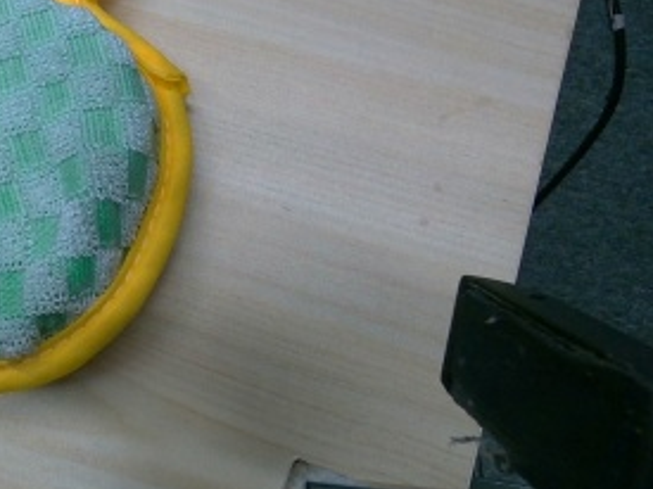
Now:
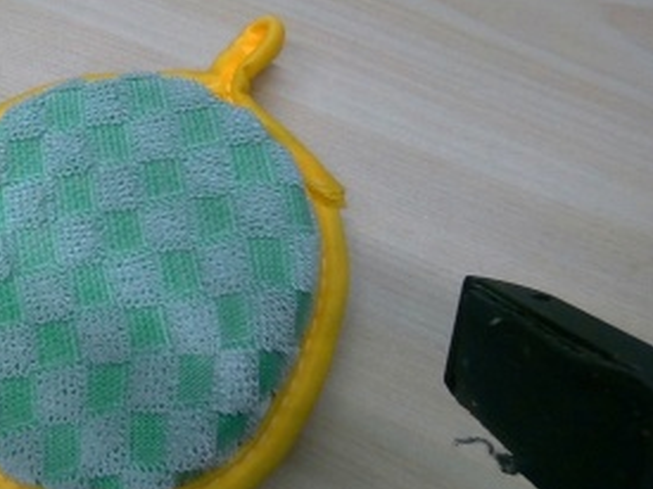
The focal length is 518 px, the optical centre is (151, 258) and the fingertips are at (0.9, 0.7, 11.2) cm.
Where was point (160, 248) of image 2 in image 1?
[11, 131]
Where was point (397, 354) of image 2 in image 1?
[247, 217]
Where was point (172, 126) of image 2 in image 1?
[16, 29]
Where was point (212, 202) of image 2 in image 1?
[54, 87]
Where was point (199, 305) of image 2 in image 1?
[46, 174]
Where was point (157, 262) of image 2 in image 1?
[10, 144]
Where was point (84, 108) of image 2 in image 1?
out of view
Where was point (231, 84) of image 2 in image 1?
out of view
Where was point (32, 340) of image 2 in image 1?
out of view
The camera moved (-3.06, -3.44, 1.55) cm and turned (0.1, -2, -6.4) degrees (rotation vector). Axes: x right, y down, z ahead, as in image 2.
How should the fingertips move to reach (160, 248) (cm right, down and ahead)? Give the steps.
In image 1: (11, 131)
Lens distortion: small
Corrected for the turn = (11, 131) rotated by (-0.1, 2, 6.4) degrees = (45, 119)
Parallax in y = 119 − 248 = -129 px
Pixels from centre = 119 − 258 = -139 px
Depth = (focal length × move down − pixels from centre × move ahead) ÷ parallax = (518 × (-3.44) − (-139) × 1.55) ÷ (-129) = (-1781.92 − (-215.45)) ÷ (-129) = -1566.47 ÷ (-129) = 12.1 cm
Right of the camera = (x − centre x) × depth ÷ focal length = (160 − 151) × 12.1 ÷ 518 = 0.2 cm
Down from the camera = (y − centre y) × depth ÷ focal length = (248 − 258) × 12.1 ÷ 518 = -0.2 cm
Offset = (right, down, depth) − fingertips = (0.2, -0.2, 12.1) − (0.9, 0.7, 11.2) = (-0.7, -0.9, 0.9) cm
Is that point where the fingertips would close? maybe
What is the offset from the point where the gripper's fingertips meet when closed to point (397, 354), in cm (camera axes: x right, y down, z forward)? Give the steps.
In image 1: (247, 217)
Lens distortion: small
Corrected for the turn = (247, 217) rotated by (-0.1, 2, 6.4) degrees = (270, 230)
Parallax in x = 270 − 397 = -127 px
Pixels from centre = 270 − 151 = 119 px
Depth = (focal length × move right − pixels from centre × move ahead) ÷ parallax = (518 × (-3.06) − 119 × 1.55) ÷ (-127) = (-1585.08 − 184.45) ÷ (-127) = -1769.53 ÷ (-127) = 13.9 cm
Right of the camera = (x − centre x) × depth ÷ focal length = (397 − 151) × 13.9 ÷ 518 = 6.6 cm
Down from the camera = (y − centre y) × depth ÷ focal length = (354 − 258) × 13.9 ÷ 518 = 2.6 cm
Offset = (right, down, depth) − fingertips = (6.6, 2.6, 13.9) − (0.9, 0.7, 11.2) = (5.7, 1.9, 2.7) cm
Is that point where the fingertips would close? no
